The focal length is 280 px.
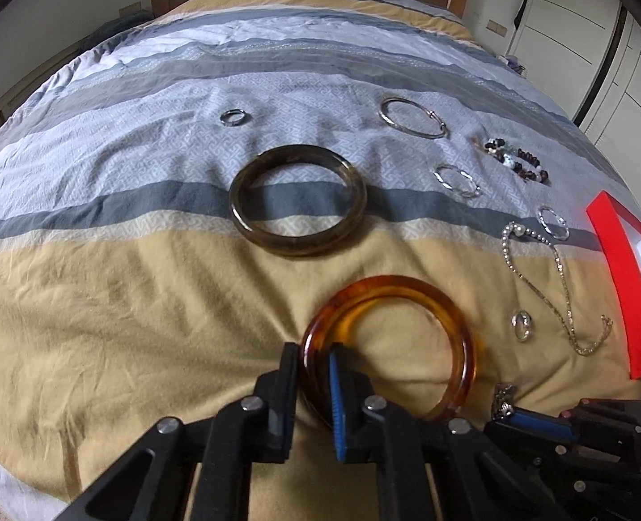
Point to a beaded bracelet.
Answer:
[520,160]

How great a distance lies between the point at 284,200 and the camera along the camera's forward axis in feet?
0.489

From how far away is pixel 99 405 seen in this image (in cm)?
7.9

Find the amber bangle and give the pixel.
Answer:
[390,344]

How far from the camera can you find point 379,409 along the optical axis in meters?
0.073

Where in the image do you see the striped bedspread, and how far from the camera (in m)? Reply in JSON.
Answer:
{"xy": [95, 290], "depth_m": 0.110}

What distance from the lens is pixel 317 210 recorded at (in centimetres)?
14.6

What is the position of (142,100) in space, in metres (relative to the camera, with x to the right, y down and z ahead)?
(-0.195, -0.183, 0.221)

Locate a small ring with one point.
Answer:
(234, 117)

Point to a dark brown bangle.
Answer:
(298, 200)

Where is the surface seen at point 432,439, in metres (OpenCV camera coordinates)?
(0.034, 0.052, 0.063)

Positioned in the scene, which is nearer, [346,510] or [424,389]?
[346,510]

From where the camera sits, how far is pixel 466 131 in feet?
0.761

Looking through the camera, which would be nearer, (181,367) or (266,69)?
(181,367)

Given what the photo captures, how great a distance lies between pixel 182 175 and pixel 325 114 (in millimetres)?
126

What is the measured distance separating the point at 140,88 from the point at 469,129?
397mm

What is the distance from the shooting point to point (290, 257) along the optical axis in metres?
0.130

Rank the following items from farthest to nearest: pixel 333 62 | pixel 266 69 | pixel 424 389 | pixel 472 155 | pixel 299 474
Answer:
pixel 333 62 > pixel 266 69 > pixel 472 155 > pixel 424 389 > pixel 299 474

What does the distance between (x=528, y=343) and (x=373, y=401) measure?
108 mm

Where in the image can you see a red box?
(622, 281)

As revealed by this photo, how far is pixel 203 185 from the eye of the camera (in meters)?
0.150

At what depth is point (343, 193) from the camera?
0.503ft

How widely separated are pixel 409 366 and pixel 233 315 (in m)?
0.078
